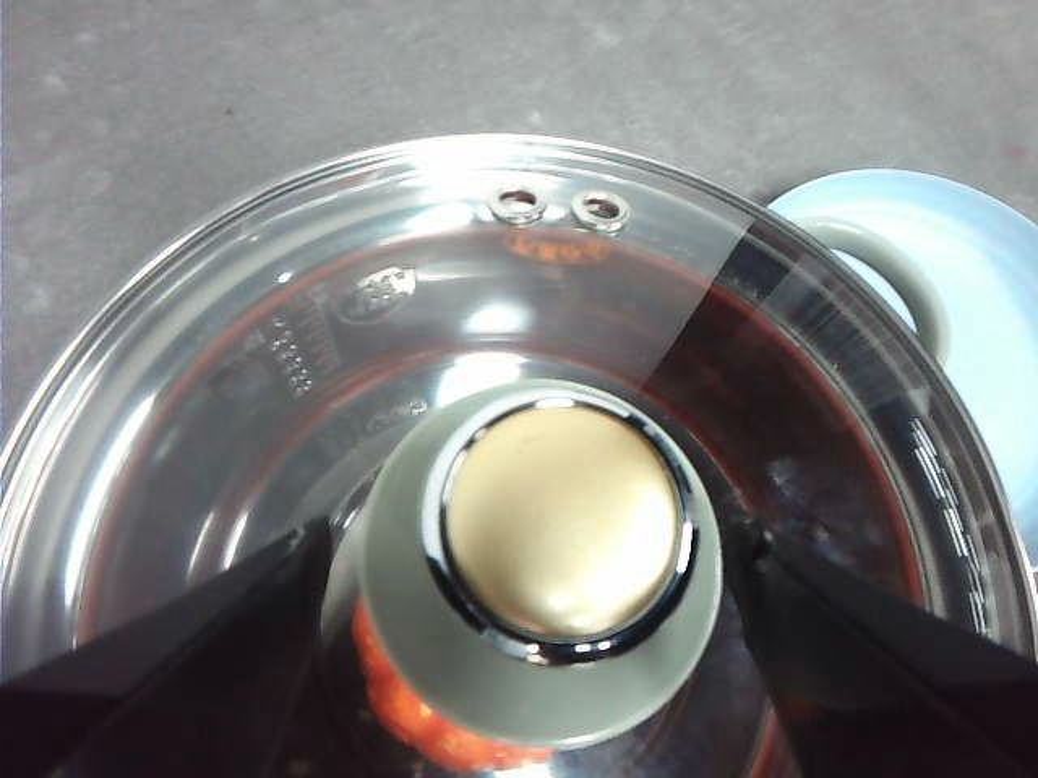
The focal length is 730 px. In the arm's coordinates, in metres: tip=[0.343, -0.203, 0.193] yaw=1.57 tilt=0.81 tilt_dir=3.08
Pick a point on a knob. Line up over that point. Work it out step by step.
Knob: pixel (560, 559)
Where the gripper would land: (531, 538)
Gap right in the picture ≈ 0.004 m
Gap up in the picture ≈ -0.007 m
Picture right, in the arm's axes = (cos(yaw), sin(yaw)) = (cos(1.57), sin(1.57)) = (0.001, 1.000)
Picture up, in the arm's axes = (-sin(yaw), cos(yaw)) = (-1.000, 0.001)
Move = gap right · picture right + gap up · picture up = 0.004 · (0.001, 1.000) + (-0.007) · (-1.000, 0.001) = (0.007, 0.004) m
New position = tip + move = (0.343, -0.203) + (0.007, 0.004) = (0.350, -0.199) m
Length of the move = √(0.007² + 0.004²) = 0.008 m
Already lined up (within 0.02 m)? 0.008 < 0.02, so yes
